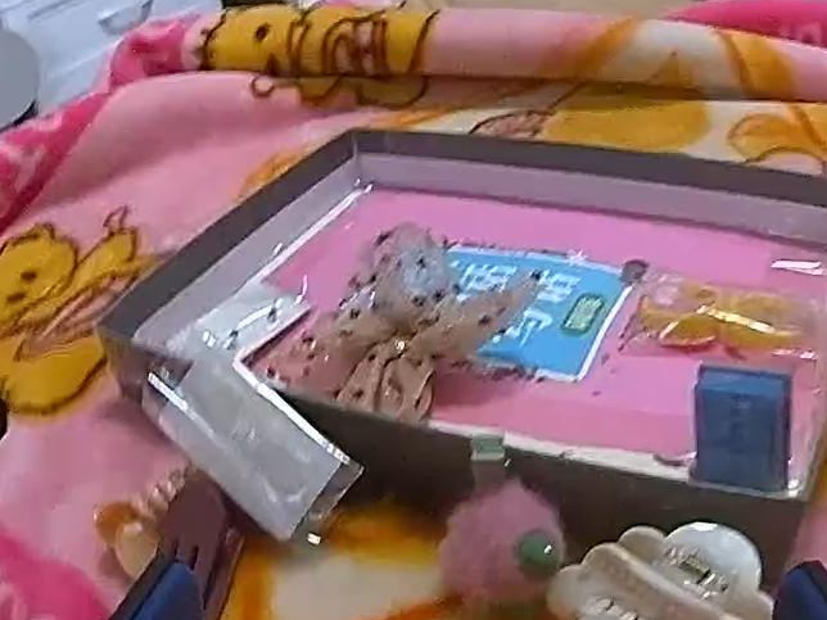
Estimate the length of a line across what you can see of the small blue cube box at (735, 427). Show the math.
True span ≈ 3.2 cm
Edge pixels: (693, 426), (790, 430)
Span in pixels = √((790 - 693)² + (430 - 426)²) = 97 px
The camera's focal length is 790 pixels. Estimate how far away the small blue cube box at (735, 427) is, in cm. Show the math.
Distance from the camera = focal length · true span / span in pixels = 790 · 3.2 / 97 = 26.1 cm
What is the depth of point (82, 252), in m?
0.49
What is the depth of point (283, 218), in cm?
44.0
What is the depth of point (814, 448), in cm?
23.5
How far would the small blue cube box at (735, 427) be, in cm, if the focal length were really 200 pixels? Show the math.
Distance from the camera = focal length · true span / span in pixels = 200 · 3.2 / 97 = 6.6 cm
